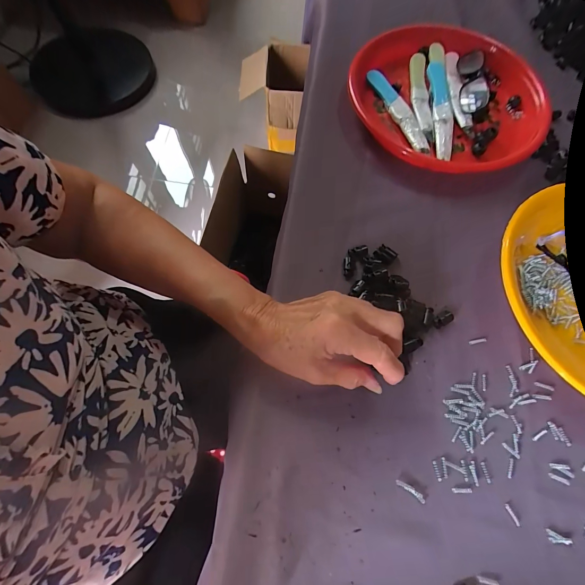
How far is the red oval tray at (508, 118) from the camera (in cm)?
39.1
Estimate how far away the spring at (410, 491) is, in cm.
24.9
